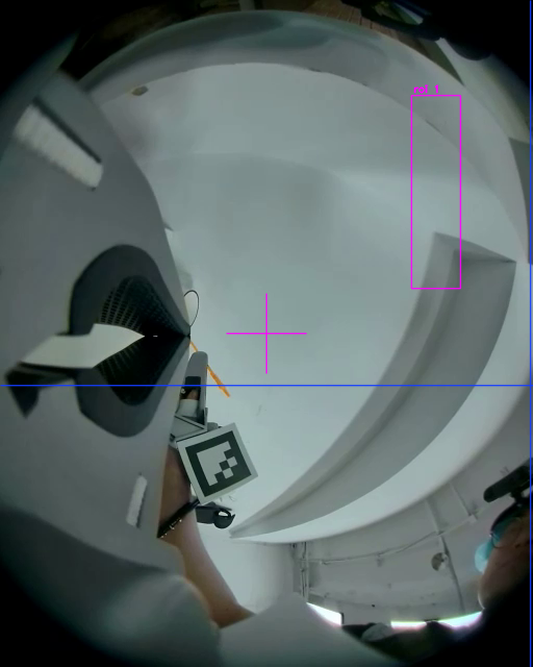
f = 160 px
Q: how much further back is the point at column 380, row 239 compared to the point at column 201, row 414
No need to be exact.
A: 87 millimetres
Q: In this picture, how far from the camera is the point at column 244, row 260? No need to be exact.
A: 284 millimetres
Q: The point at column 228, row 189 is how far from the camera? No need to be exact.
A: 235 millimetres
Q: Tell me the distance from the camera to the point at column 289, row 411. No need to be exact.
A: 410 millimetres
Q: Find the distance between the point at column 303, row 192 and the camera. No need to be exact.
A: 232 millimetres
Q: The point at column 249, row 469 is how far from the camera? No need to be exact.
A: 136 millimetres
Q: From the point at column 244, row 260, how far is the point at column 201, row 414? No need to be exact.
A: 266 millimetres
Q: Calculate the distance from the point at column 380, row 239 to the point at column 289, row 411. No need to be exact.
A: 469 millimetres
